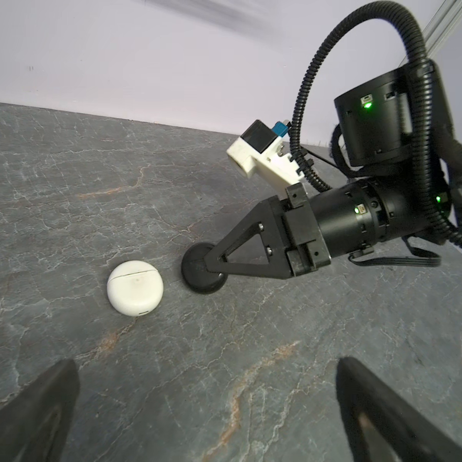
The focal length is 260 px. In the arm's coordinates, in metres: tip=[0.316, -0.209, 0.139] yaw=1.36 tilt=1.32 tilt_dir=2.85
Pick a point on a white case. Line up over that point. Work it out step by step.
White case: pixel (135, 288)
Going straight down, the gripper lands at: (142, 453)
Error right in the picture ~ -0.026 m
Error up in the picture ~ 0.102 m
Picture right, in the arm's axes = (cos(yaw), sin(yaw)) = (cos(1.36), sin(1.36)) = (0.209, 0.978)
Picture up, in the arm's axes = (-sin(yaw), cos(yaw)) = (-0.978, 0.209)
Move = error right * picture right + error up * picture up = -0.026 * (0.209, 0.978) + 0.102 * (-0.978, 0.209) = (-0.105, -0.004) m
New position = tip + move = (0.316, -0.209) + (-0.105, -0.004) = (0.211, -0.213) m
Length of the move = sqrt((-0.105)**2 + (-0.004)**2) = 0.105 m
Lined up before moving (within 0.02 m)? 0.105 >= 0.02, so no
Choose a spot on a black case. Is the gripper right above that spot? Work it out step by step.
Black case: pixel (201, 275)
Going straight down, the gripper lands at: (142, 453)
Error right in the picture ~ 0.035 m
Error up in the picture ~ 0.129 m
Picture right, in the arm's axes = (cos(yaw), sin(yaw)) = (cos(1.36), sin(1.36)) = (0.209, 0.978)
Picture up, in the arm's axes = (-sin(yaw), cos(yaw)) = (-0.978, 0.209)
Move = error right * picture right + error up * picture up = 0.035 * (0.209, 0.978) + 0.129 * (-0.978, 0.209) = (-0.119, 0.061) m
New position = tip + move = (0.316, -0.209) + (-0.119, 0.061) = (0.197, -0.148) m
Length of the move = sqrt((-0.119)**2 + 0.061**2) = 0.134 m
Lined up (within 0.02 m)? 0.134 >= 0.02, so no
